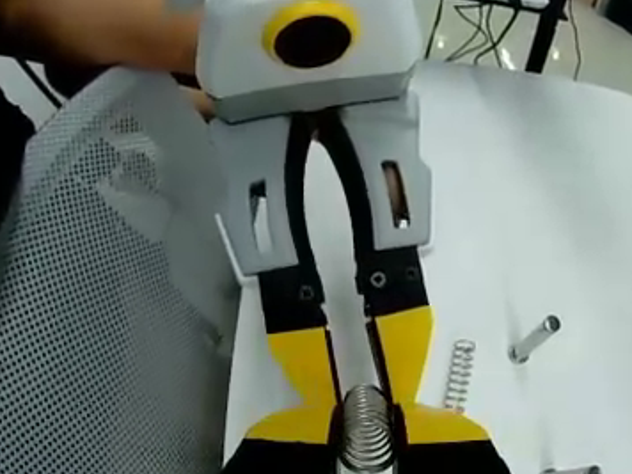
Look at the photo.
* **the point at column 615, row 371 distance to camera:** 0.215 meters
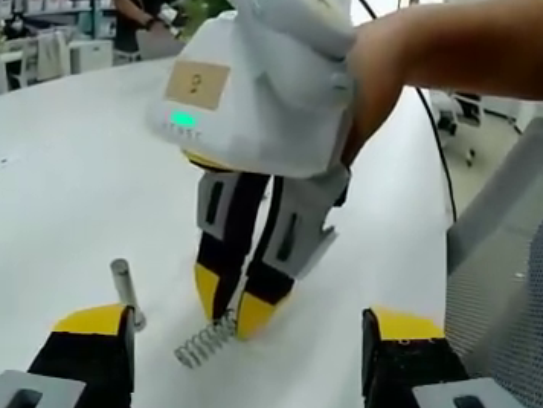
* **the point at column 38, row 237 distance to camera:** 0.256 meters
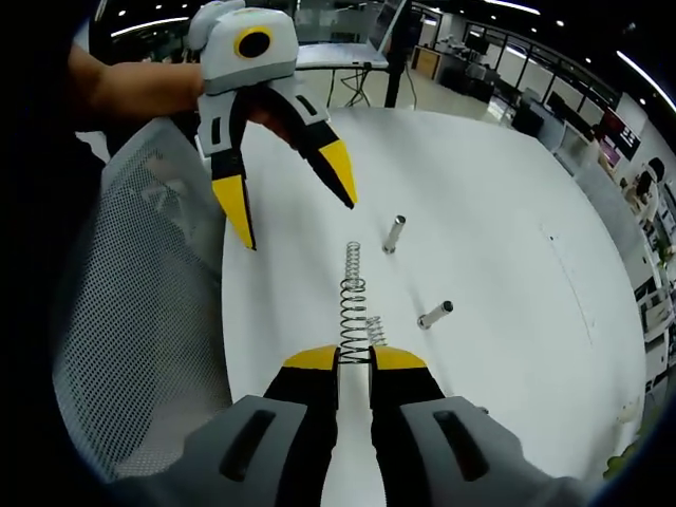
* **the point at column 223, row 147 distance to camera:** 0.122 meters
